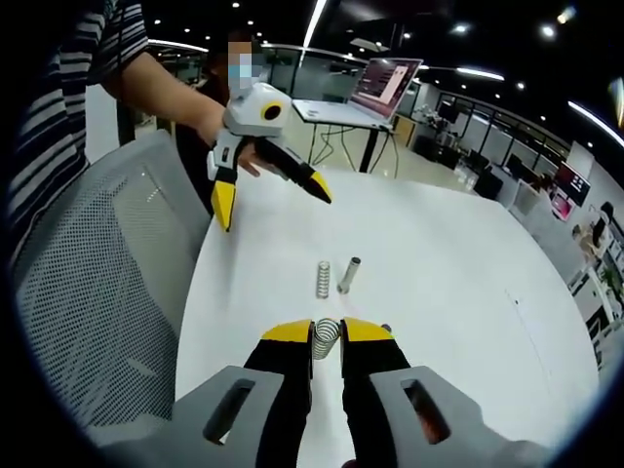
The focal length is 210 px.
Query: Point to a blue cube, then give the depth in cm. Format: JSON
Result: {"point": null, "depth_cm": null}
Query: Check whether the camera can see a loose spring. Format: JSON
Result: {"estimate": true}
Query: For my depth test, please say which of the spot at [242, 187] and the pin is the farther object. Format: JSON
Result: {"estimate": "spot at [242, 187]"}
Query: Point to a held spring, then give the depth in cm. Format: JSON
Result: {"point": [326, 337], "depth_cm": 12}
Query: Give me the range from the camera to the spot at [299, 82]. Measure in cm. Format: JSON
Result: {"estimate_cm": 412}
